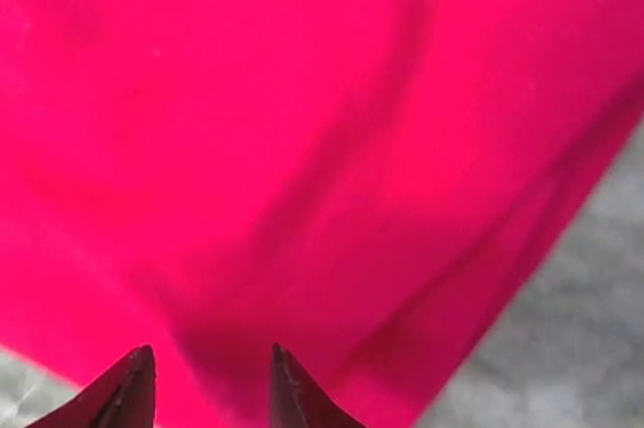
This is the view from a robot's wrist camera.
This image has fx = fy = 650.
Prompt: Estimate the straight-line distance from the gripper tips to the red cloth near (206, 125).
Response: 59 millimetres

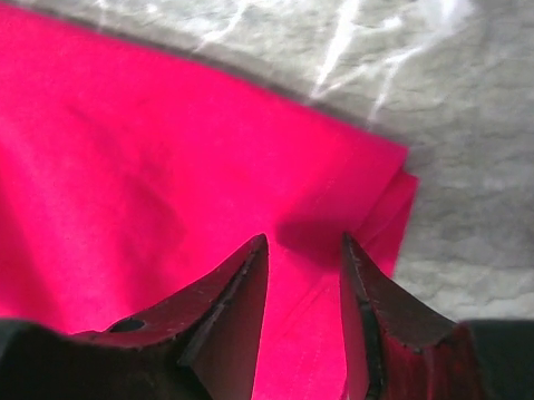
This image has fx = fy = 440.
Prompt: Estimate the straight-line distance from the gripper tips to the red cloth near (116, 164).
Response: 74 millimetres

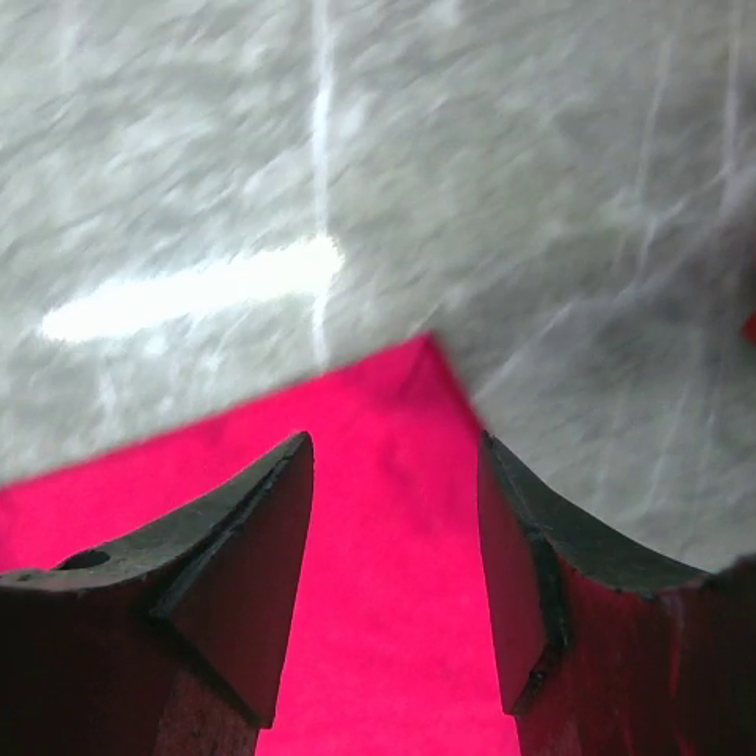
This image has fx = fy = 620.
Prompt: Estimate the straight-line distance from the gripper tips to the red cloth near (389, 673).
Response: 115 millimetres

